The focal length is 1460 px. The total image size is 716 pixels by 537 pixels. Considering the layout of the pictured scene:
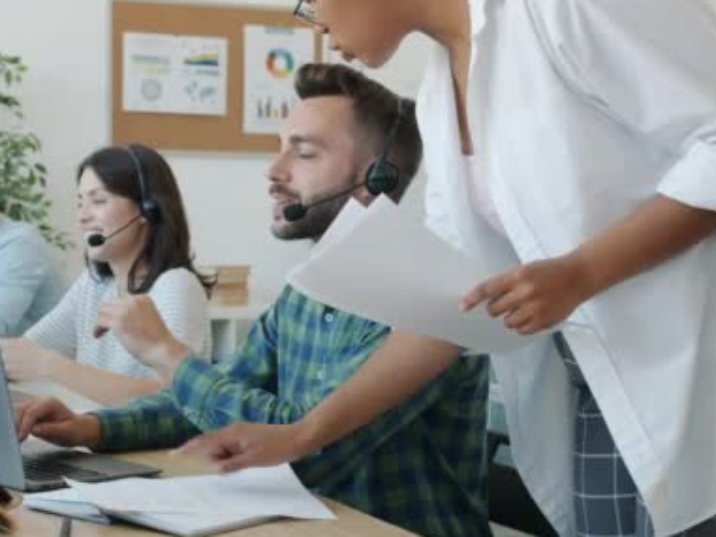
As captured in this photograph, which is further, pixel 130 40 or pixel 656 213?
pixel 130 40

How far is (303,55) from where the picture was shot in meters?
6.27

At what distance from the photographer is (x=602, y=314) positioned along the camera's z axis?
4.39 ft

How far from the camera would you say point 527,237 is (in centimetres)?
138

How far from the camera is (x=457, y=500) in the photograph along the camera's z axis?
1866 mm

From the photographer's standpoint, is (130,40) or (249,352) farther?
(130,40)

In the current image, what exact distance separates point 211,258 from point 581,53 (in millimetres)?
4881

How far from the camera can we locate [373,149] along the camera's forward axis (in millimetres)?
2041

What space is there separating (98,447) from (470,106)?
808 mm

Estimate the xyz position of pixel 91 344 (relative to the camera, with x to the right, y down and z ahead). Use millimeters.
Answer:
(-581, 166, 3161)

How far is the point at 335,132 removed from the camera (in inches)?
80.2

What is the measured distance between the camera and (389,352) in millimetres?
1690

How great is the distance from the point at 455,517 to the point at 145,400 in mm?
474

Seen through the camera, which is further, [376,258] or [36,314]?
[36,314]

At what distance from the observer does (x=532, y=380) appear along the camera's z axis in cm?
153

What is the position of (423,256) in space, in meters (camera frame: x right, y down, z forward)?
(0.06, -0.01, 1.39)

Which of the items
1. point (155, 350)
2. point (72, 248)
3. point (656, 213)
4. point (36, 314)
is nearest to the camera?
point (656, 213)

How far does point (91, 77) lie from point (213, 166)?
25.1 inches

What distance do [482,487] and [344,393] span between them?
32 centimetres

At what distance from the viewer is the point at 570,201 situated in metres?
1.34

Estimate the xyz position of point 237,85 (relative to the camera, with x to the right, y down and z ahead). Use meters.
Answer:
(-0.51, -0.77, 6.14)

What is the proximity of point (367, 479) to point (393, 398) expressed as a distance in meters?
0.18

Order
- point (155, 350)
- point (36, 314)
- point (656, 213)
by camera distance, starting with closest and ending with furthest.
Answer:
point (656, 213), point (155, 350), point (36, 314)
